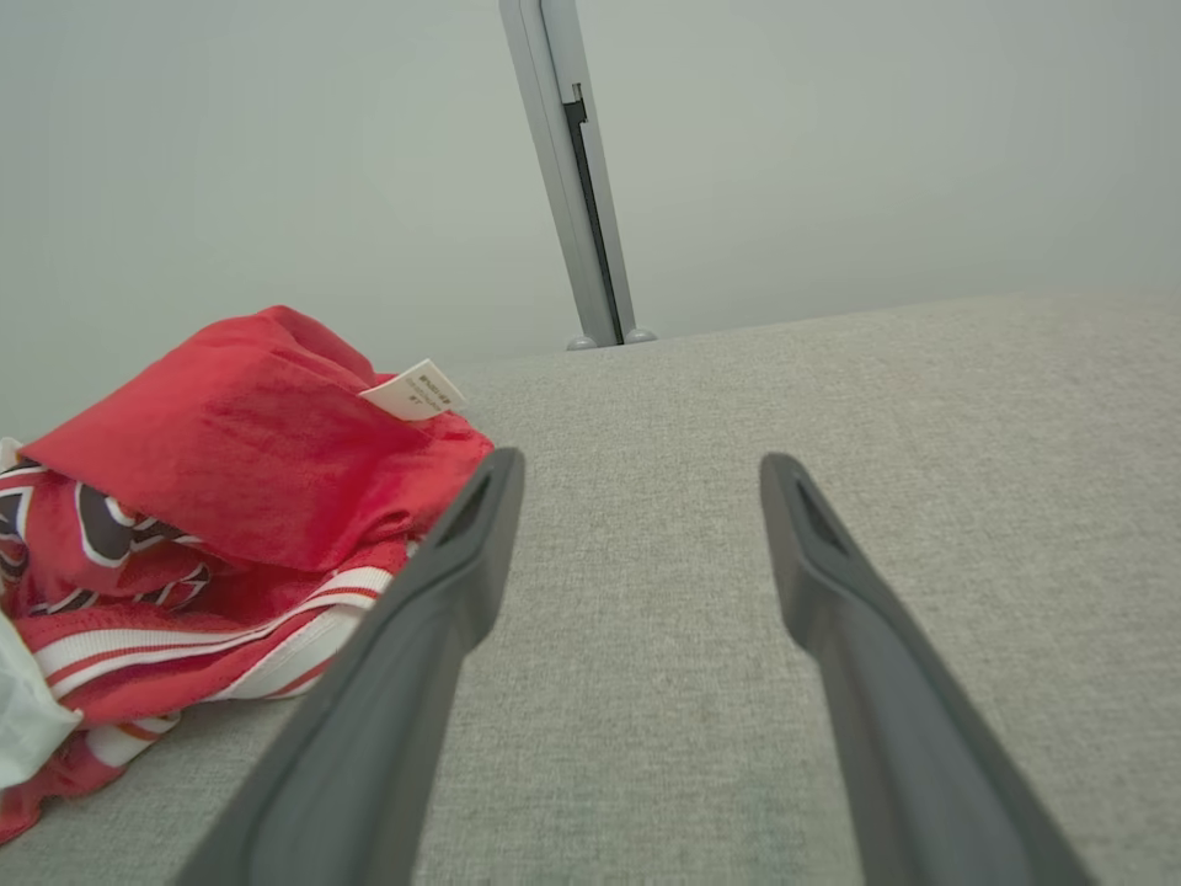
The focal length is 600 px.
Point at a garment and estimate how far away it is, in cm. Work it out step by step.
Location: (194, 527)
Edges: (49, 434), (201, 700)
Span in the image = sqrt((201 - 49)^2 + (700 - 434)^2) = 306 px
Real span ≈ 9.4 cm
Depth = focal length * real span / span in the image = 600 * 9.4 / 306 = 18.4 cm
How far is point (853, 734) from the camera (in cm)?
6.7
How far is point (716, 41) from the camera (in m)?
0.531
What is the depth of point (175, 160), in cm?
61.5
